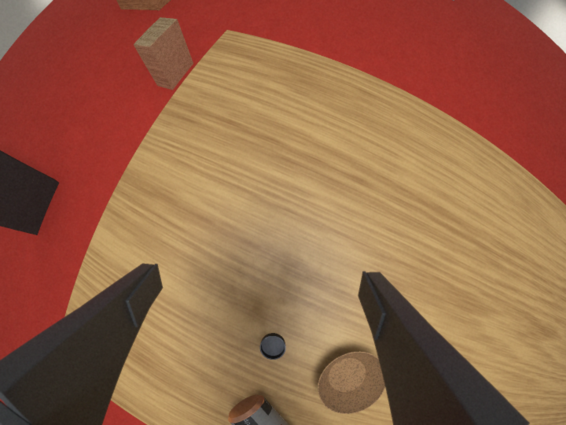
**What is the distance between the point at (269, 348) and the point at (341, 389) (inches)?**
4.3 inches

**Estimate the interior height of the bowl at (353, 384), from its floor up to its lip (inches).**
1.2 inches

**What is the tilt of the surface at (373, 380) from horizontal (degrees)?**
59°

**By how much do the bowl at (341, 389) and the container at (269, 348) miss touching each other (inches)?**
1.9 inches

